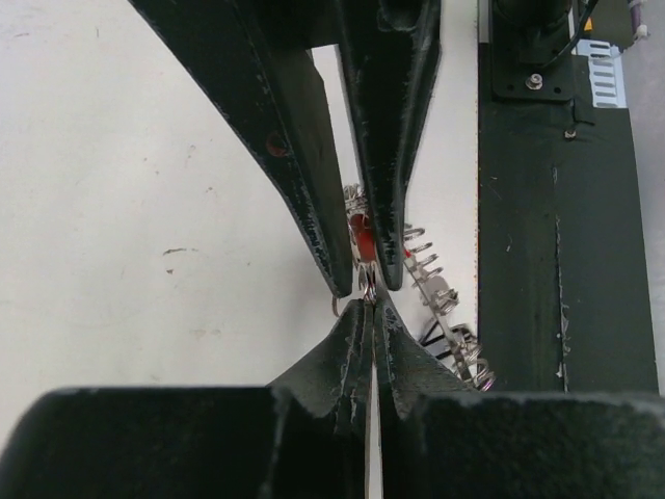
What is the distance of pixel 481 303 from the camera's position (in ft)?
1.066

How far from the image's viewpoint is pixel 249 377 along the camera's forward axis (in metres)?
0.324

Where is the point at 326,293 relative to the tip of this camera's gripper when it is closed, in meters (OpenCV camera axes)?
(-0.017, 0.013, 0.188)

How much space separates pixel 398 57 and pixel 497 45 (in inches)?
13.89

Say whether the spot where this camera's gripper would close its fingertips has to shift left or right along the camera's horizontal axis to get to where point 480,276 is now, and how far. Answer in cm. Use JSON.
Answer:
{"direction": "right", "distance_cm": 9.8}

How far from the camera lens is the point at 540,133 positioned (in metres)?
0.362

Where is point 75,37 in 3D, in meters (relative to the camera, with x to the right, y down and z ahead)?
(-0.227, -0.187, 0.423)

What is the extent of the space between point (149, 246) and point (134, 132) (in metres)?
0.102

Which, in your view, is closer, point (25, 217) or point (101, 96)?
point (25, 217)

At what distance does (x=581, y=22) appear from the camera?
373 mm

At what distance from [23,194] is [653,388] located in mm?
498

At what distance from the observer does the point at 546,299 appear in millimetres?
321

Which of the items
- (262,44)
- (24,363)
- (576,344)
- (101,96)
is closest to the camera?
(262,44)

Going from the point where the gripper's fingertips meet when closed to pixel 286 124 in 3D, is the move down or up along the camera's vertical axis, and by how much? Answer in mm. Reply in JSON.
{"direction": "up", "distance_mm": 47}

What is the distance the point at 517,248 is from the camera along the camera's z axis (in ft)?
1.098

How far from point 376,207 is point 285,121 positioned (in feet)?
0.102

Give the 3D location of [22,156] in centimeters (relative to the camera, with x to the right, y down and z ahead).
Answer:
(-25.0, -7.5, 39.1)

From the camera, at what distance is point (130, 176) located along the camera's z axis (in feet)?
1.246

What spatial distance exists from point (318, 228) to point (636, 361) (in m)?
0.299

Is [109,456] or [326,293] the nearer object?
[109,456]

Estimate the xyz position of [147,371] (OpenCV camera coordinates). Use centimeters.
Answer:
(-13.1, 8.7, 33.3)

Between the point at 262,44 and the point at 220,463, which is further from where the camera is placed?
the point at 262,44

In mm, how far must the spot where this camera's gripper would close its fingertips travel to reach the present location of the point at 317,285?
192

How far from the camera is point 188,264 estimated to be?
1.161 ft

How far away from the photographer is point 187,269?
0.353 meters

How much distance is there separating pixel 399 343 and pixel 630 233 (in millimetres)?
317

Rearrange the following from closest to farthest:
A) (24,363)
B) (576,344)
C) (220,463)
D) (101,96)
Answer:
1. (220,463)
2. (576,344)
3. (24,363)
4. (101,96)
